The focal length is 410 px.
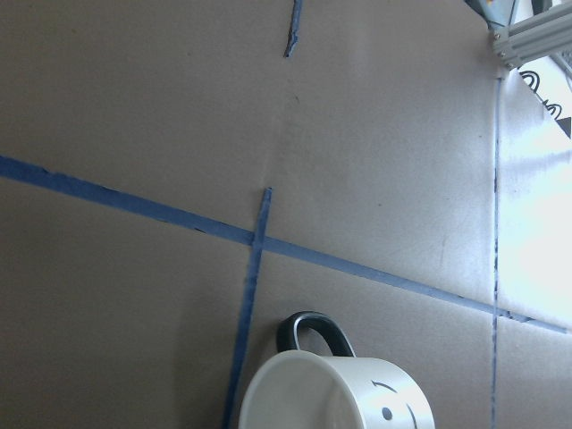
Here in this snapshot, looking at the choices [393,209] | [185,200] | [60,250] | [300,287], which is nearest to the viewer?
[60,250]

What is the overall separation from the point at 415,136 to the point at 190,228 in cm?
28.8

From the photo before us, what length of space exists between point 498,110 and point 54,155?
596 mm

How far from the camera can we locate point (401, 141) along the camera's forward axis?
0.42 m

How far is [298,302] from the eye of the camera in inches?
12.08

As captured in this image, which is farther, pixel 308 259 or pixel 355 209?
pixel 355 209

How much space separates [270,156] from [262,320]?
116 millimetres

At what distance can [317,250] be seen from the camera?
0.33 metres

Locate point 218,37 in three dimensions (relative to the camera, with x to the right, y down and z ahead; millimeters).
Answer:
(-46, -121, 282)

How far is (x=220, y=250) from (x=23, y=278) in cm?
10.9

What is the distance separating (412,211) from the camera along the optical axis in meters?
0.42

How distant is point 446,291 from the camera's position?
455mm

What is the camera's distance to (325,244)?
1.091 ft

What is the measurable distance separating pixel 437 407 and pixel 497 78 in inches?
18.49

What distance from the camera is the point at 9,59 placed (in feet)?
0.65

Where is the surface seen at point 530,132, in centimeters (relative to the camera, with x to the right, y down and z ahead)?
(40.9, -14.0, 69.3)

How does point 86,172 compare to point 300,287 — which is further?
point 300,287

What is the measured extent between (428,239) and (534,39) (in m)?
0.36

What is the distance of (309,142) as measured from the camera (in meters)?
0.33

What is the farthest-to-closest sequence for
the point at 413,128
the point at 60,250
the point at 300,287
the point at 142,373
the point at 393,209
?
the point at 413,128, the point at 393,209, the point at 300,287, the point at 142,373, the point at 60,250

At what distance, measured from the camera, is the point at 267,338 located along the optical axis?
0.934 ft

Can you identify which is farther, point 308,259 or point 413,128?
point 413,128

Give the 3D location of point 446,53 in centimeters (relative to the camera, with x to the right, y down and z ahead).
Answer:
(19.7, -20.1, 50.9)
